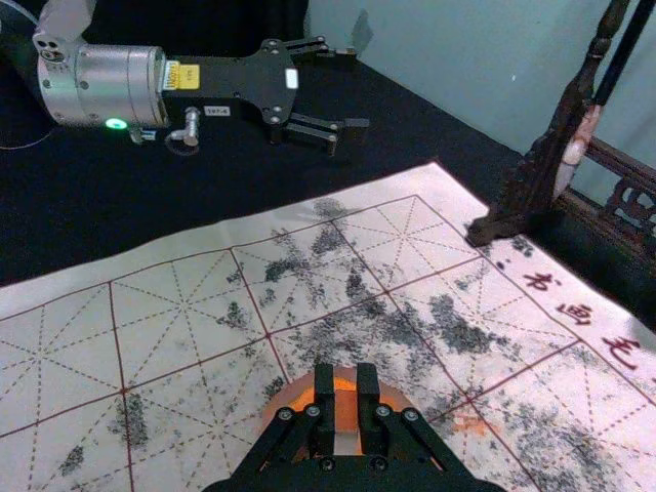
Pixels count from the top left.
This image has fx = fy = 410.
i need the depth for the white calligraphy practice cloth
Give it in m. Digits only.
0.270
